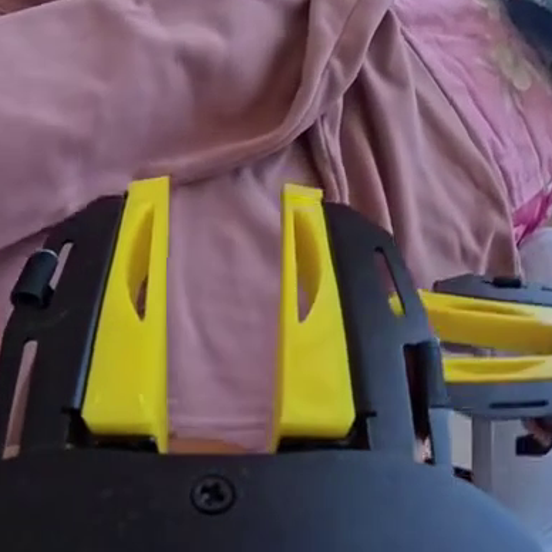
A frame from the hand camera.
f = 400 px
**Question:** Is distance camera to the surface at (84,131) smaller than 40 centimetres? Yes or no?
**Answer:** Yes.

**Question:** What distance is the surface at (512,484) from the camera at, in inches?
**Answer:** Approximately 13.1 inches.

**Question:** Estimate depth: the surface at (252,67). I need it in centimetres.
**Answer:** Approximately 23.0 centimetres.

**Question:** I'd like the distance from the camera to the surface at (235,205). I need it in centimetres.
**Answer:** Approximately 25.3 centimetres.

